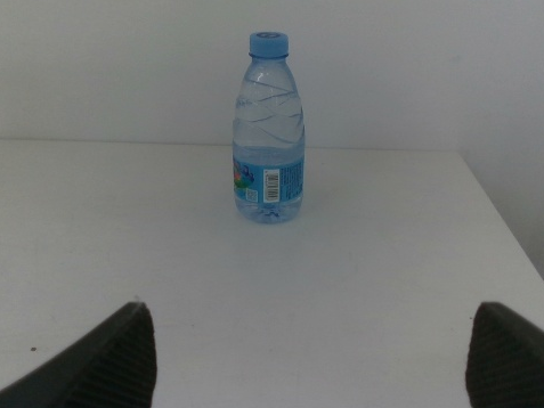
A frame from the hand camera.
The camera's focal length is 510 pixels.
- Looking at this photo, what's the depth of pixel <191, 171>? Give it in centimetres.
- Close to 57.5 cm.
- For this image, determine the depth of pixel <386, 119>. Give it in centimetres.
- 61.8 cm or so.
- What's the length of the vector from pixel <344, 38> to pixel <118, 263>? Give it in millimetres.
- Around 346 mm.
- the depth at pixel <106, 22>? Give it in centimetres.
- Roughly 57.0 cm from the viewpoint.
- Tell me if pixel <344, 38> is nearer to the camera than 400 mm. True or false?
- False.
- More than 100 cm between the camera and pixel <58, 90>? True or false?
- False.
